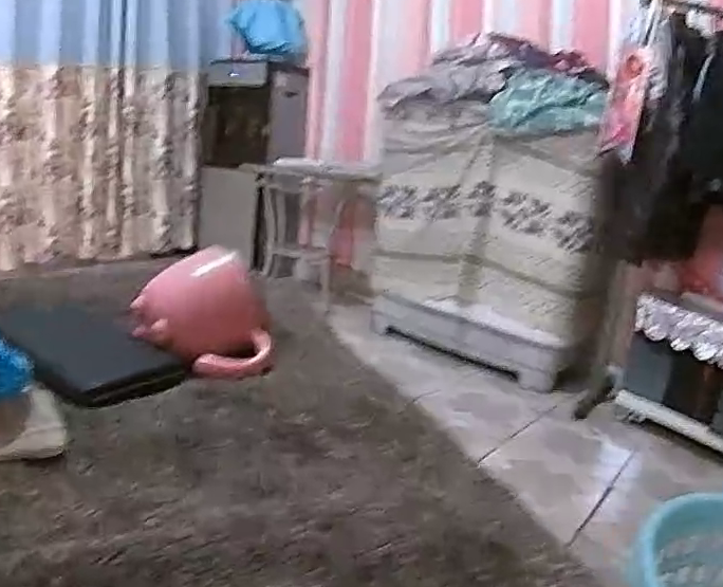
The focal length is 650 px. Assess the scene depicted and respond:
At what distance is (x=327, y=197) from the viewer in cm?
282.6

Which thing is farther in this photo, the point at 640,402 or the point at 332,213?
the point at 332,213

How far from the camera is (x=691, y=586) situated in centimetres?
37.9

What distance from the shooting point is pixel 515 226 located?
206.1 cm

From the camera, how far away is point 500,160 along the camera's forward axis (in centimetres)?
205.6

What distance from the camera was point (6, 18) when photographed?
224.5 cm

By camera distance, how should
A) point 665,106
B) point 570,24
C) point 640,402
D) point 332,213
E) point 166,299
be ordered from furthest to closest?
point 332,213 → point 570,24 → point 640,402 → point 665,106 → point 166,299

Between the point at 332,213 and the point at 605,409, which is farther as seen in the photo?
the point at 332,213

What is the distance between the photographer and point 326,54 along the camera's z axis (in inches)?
116.25

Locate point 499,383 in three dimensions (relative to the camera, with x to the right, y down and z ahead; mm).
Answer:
(454, 271, 2086)

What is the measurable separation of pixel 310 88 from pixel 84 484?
2.94m

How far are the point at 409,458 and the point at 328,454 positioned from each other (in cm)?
4.8

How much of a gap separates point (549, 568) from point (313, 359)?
0.24 metres

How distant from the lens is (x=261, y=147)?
287.9cm

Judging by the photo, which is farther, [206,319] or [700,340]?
[700,340]

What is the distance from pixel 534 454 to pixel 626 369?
60.1 cm

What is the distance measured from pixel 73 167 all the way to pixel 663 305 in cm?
238.3

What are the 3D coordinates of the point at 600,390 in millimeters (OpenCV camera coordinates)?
(826, 282, 2106)

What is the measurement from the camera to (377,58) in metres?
2.80

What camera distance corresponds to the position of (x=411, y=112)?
2.21m

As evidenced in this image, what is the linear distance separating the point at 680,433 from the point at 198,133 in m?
2.44

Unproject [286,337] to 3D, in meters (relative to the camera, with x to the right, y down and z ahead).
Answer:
(-0.058, 0.034, 0.502)

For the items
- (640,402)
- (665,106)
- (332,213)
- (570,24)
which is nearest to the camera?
(665,106)
